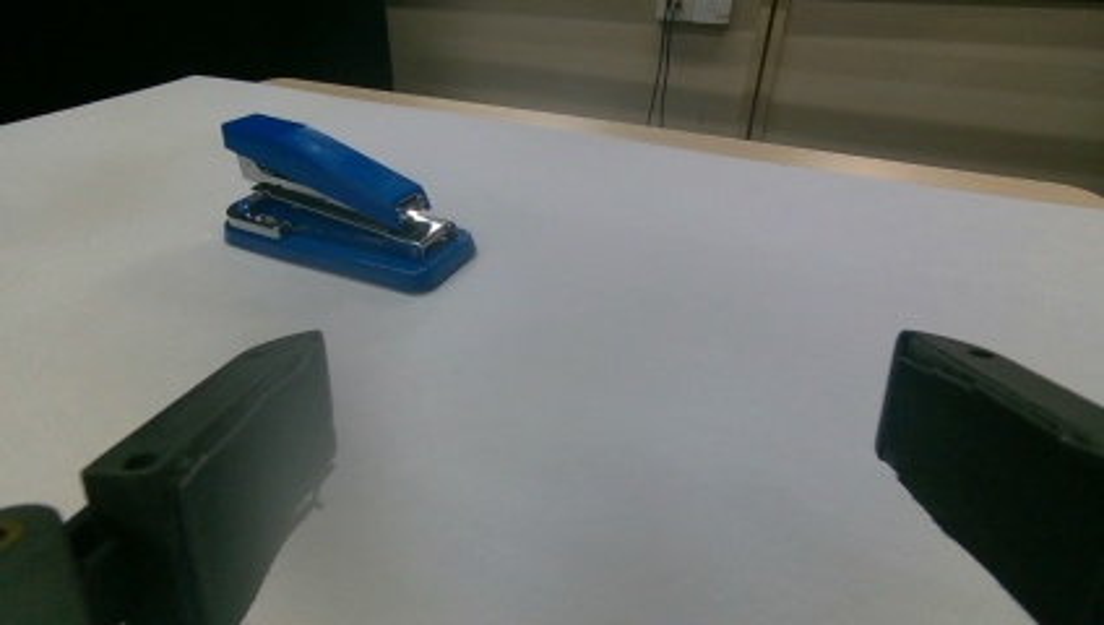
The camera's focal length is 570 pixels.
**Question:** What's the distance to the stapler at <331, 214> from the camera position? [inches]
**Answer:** I'd estimate 10.7 in.

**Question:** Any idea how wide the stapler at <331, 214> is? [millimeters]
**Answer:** Something like 57 mm.

